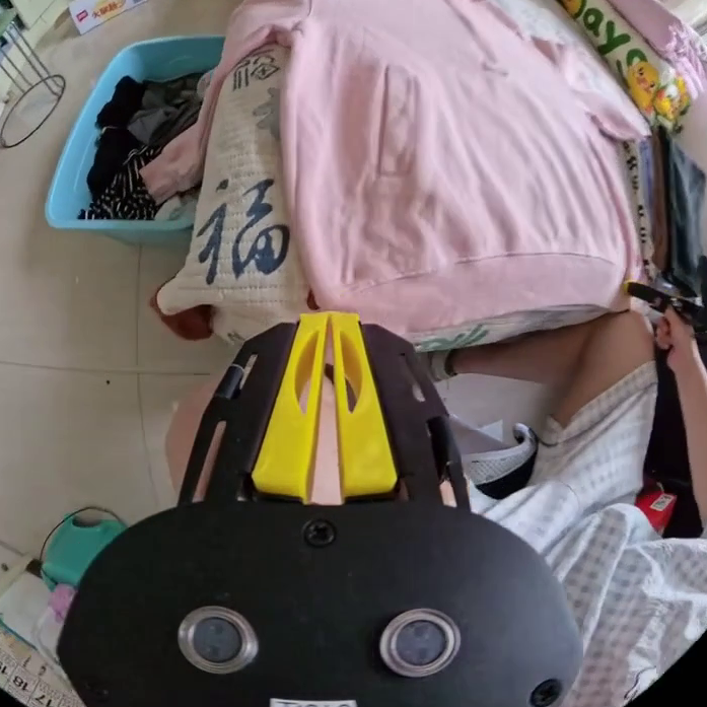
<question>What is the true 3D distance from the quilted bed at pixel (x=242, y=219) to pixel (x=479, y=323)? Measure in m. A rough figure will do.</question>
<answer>roughly 0.31 m</answer>
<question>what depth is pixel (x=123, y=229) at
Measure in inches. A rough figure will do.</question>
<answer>roughly 16 in</answer>
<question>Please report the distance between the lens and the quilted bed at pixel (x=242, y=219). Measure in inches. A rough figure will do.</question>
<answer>roughly 9 in</answer>
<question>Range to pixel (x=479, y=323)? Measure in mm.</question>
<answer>roughly 352 mm</answer>
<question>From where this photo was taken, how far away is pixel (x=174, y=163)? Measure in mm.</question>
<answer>roughly 426 mm</answer>
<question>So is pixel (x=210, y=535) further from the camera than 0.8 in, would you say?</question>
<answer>yep</answer>
